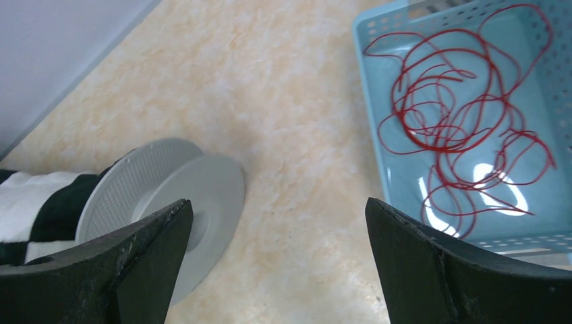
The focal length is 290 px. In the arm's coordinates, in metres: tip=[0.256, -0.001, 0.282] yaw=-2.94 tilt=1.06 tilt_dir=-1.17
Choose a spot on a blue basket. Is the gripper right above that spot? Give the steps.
Blue basket: at (505, 232)
Spot straight below the gripper: (344, 209)
Offset right in the picture ~ 0.189 m
Offset up in the picture ~ -0.027 m
Picture right, in the arm's axes = (cos(yaw), sin(yaw)) = (cos(-2.94), sin(-2.94)) = (-0.980, -0.200)
Picture up, in the arm's axes = (-sin(yaw), cos(yaw)) = (0.200, -0.980)
Move = offset right * picture right + offset up * picture up = 0.189 * (-0.980, -0.200) + (-0.027) * (0.200, -0.980) = (-0.191, -0.011) m
New position = tip + move = (0.256, -0.001) + (-0.191, -0.011) = (0.065, -0.012) m
Length of the move = sqrt((-0.191)**2 + (-0.011)**2) = 0.191 m
Lined up (within 0.02 m)? 0.191 >= 0.02, so no
